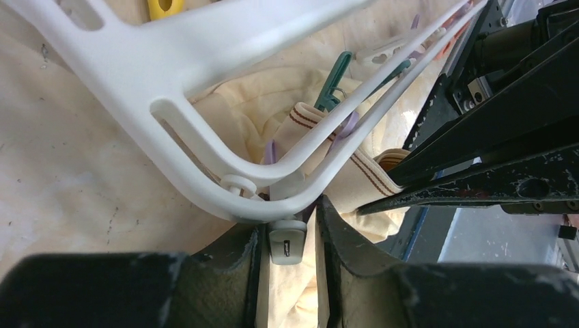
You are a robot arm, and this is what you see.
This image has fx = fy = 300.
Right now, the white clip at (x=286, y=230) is 1.6 in from the gripper tips.
